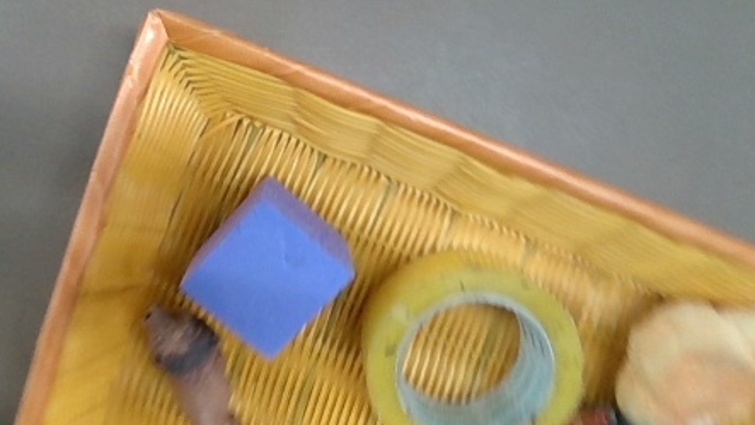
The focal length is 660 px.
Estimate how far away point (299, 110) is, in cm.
32.8
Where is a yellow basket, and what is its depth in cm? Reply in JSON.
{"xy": [213, 115], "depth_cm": 35.6}
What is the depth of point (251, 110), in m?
0.347
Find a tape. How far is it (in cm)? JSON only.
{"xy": [520, 415], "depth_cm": 35.6}
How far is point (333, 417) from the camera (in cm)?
39.1
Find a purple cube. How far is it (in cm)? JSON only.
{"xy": [275, 265], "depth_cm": 31.6}
